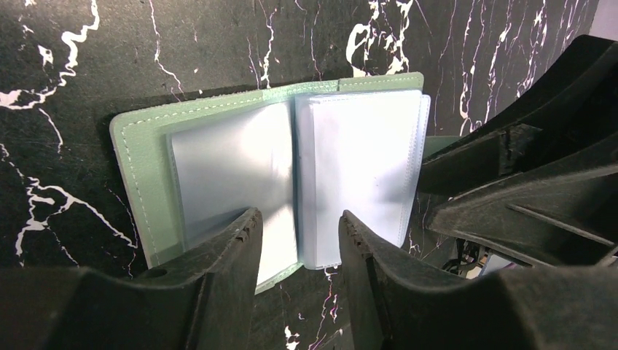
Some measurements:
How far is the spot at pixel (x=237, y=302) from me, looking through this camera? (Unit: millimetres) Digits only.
96

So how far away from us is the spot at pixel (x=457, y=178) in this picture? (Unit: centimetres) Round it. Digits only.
18

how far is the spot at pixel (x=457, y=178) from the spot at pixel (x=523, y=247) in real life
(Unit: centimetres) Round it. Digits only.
5

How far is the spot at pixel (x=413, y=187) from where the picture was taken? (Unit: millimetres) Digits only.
175

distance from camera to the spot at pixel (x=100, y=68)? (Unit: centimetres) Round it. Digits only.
10

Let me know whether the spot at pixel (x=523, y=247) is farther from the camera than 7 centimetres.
yes

